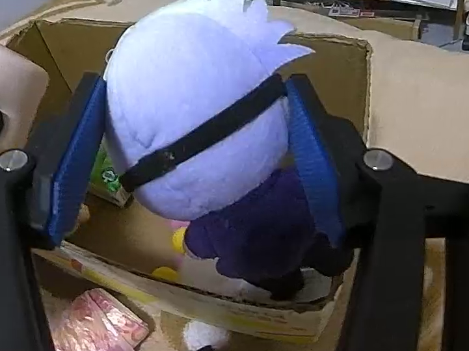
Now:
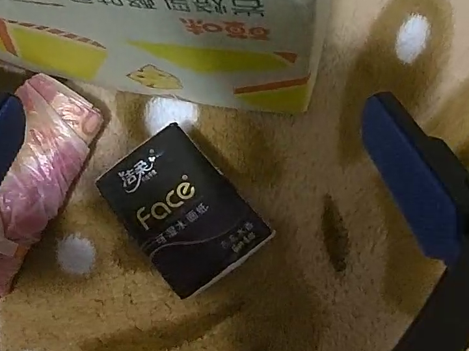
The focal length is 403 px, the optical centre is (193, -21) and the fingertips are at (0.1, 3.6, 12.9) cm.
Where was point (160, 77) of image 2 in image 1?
[200, 314]
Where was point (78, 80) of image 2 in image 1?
[130, 297]
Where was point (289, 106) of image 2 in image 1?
[300, 341]
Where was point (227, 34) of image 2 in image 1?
[257, 318]
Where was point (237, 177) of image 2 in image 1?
out of view
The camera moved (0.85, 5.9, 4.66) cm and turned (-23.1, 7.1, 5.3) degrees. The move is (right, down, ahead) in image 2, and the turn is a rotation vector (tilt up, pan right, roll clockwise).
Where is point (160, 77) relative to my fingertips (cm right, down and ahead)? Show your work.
Match in image 1: (200, 314)
Lens distortion: too large to triangulate
Estimated depth ≈ 15.8 cm
Right of the camera = (x - centre x) · depth / focal length = (160 - 193) · 15.8 / 403 = -1.3 cm
Down from the camera = (y - centre y) · depth / focal length = (77 - (-21)) · 15.8 / 403 = 3.8 cm
From the fingertips = (right, down, depth) - fingertips = (-1.3, 3.8, 15.8) - (0.1, 3.6, 12.9) = (-1.4, 0.2, 2.9) cm
Between the fingers? no
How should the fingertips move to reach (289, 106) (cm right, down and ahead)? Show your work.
Match in image 1: (300, 341)
Lens distortion: too large to triangulate
Estimated depth ≈ 16.0 cm
Right of the camera ≈ 4.1 cm
Down from the camera ≈ 5.4 cm
From the fingertips = (right, down, depth) - fingertips = (4.1, 5.4, 16.0) - (0.1, 3.6, 12.9) = (4.0, 1.8, 3.1) cm
Between the fingers? no
